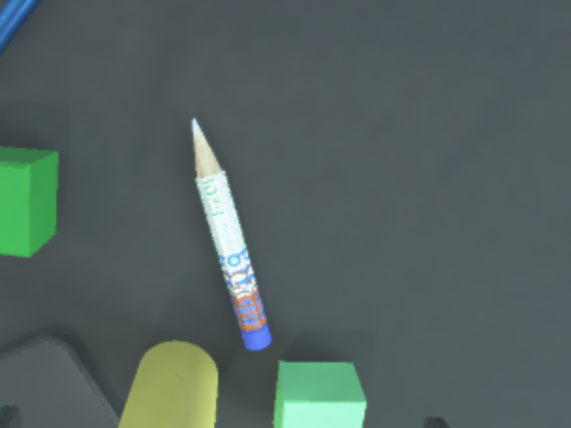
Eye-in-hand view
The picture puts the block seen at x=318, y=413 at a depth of 0.19 m.
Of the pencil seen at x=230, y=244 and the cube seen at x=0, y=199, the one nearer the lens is the cube.
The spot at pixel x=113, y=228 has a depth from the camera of 0.20 m.
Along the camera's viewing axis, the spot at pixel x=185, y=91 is 0.19 m out.
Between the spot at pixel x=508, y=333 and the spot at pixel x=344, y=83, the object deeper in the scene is the spot at pixel x=508, y=333.
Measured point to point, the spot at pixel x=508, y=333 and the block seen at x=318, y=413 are 0.09 m apart.
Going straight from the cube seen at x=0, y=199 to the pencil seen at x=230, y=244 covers 0.08 m.
